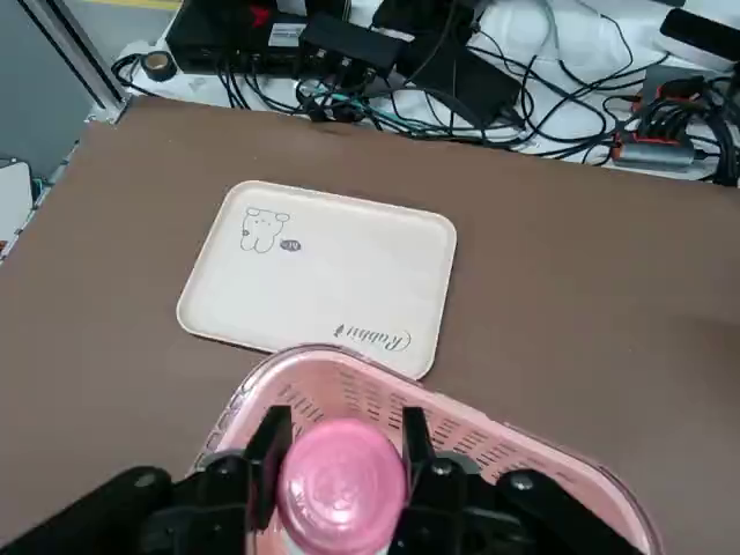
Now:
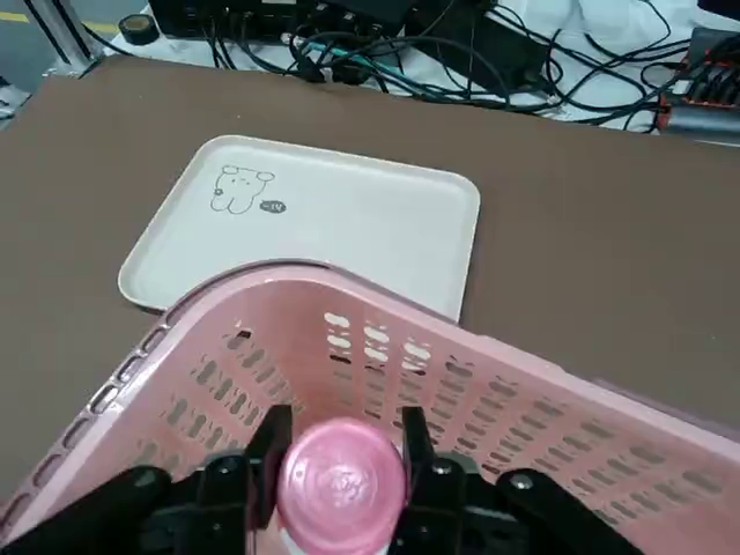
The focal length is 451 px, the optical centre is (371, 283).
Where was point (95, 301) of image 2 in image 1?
[160, 331]
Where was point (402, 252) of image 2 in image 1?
[395, 285]
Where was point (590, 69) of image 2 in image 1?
[560, 98]
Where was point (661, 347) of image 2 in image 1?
[590, 359]
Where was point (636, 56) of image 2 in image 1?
[602, 84]
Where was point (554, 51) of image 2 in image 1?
[529, 80]
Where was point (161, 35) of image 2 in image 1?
[179, 71]
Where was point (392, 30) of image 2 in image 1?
[384, 72]
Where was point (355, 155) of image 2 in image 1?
[355, 198]
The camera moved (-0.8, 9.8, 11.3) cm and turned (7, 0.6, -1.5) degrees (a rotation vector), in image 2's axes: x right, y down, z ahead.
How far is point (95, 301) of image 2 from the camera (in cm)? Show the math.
In image 1: (160, 331)
Lens distortion: small
Corrected for the turn = (160, 331) rotated by (-7, -0.6, 1.5) degrees = (148, 382)
Shift in y = 382 − 301 = 81 px
Pixels from centre = 382 − 283 = 99 px
Depth = (focal length × move down − pixels from centre × move ahead) ÷ shift = (451 × 9.8 − 99 × 11.3) ÷ 81 = (4419.8 − 1118.7) ÷ 81 = 3301.1 ÷ 81 = 40.8 cm
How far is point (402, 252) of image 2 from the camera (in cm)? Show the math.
In image 1: (395, 285)
Lens distortion: small
Corrected for the turn = (395, 285) rotated by (-7, -0.6, 1.5) degrees = (390, 341)
Shift in y = 341 − 252 = 89 px
Pixels from centre = 341 − 283 = 58 px
Depth = (focal length × move down − pixels from centre × move ahead) ÷ shift = (451 × 9.8 − 58 × 11.3) ÷ 89 = (4419.8 − 655.4) ÷ 89 = 3764.4 ÷ 89 = 42.3 cm
